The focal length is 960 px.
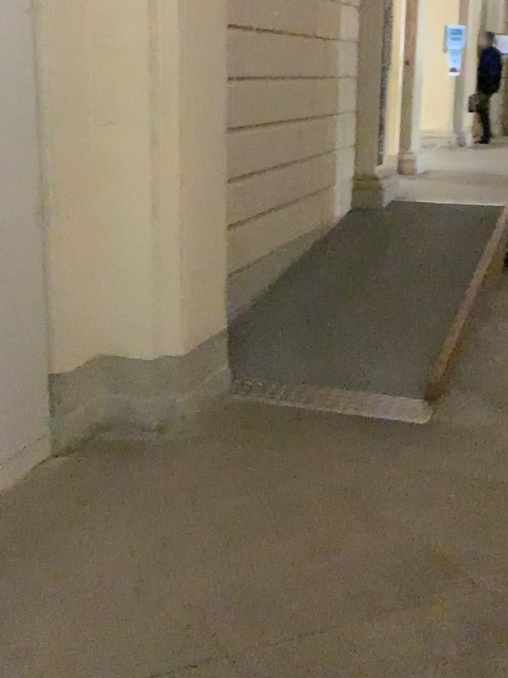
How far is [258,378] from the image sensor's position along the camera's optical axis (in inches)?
185

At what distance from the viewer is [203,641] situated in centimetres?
265

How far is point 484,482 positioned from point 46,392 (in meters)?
1.72

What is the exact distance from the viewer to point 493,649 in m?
2.64

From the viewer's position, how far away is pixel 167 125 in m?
3.78

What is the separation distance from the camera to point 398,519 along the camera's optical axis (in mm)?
3381

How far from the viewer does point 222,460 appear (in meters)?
3.86

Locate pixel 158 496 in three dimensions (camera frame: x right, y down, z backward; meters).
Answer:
(-0.35, 0.57, -3.52)

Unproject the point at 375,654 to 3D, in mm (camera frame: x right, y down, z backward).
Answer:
(318, 826, -2607)

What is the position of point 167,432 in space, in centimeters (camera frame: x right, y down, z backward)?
(-36, 39, -406)

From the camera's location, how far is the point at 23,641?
2629 millimetres

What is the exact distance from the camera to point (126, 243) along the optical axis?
12.9ft

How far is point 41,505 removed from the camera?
3.43m
